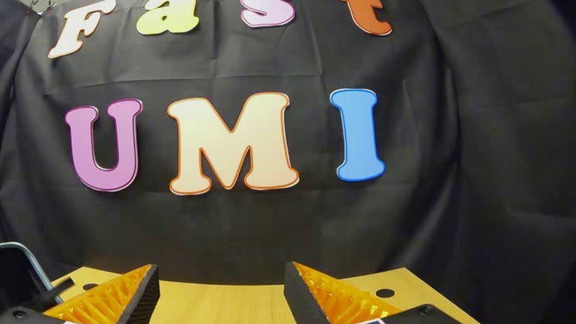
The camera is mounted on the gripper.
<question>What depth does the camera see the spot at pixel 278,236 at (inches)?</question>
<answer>~29.7 in</answer>
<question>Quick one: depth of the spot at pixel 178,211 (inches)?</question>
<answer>~28.0 in</answer>
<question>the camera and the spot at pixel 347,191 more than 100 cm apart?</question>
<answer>No</answer>
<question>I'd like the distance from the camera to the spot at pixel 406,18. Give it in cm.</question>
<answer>~88.9 cm</answer>
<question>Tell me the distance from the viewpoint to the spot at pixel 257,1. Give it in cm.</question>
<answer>~82.0 cm</answer>
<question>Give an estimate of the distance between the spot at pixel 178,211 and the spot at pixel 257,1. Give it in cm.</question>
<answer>~92.8 cm</answer>
